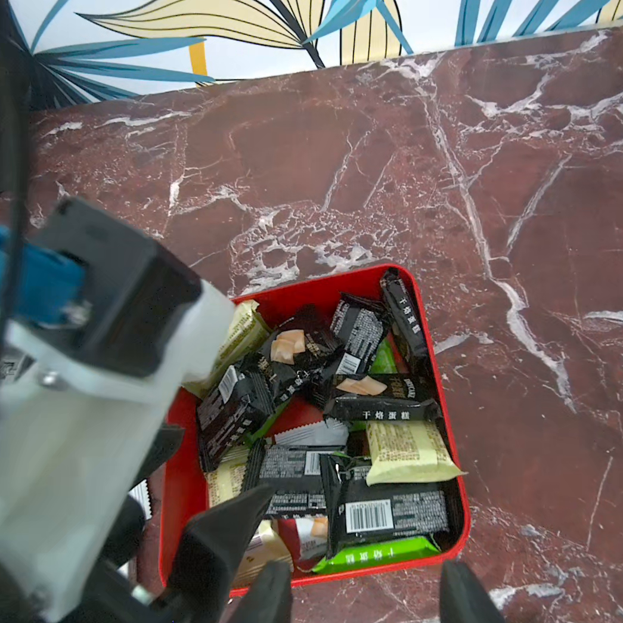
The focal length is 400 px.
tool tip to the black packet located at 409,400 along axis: 14.8 centimetres.
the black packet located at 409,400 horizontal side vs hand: Right.
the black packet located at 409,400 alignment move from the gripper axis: 2.8 centimetres to the right, 4.9 centimetres down.
